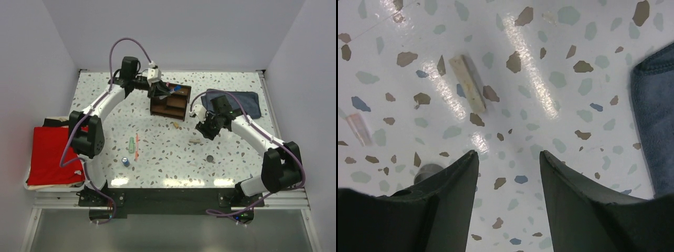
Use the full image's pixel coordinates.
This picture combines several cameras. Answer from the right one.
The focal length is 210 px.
Q: Say whether the arm needs to shift left or right to align with the tan stick at pixel x=469, y=83.
A: Left
Q: how far in front of the tool tip is the tan stick at pixel x=469, y=83, along the approach
A: Roughly 6.7 centimeters
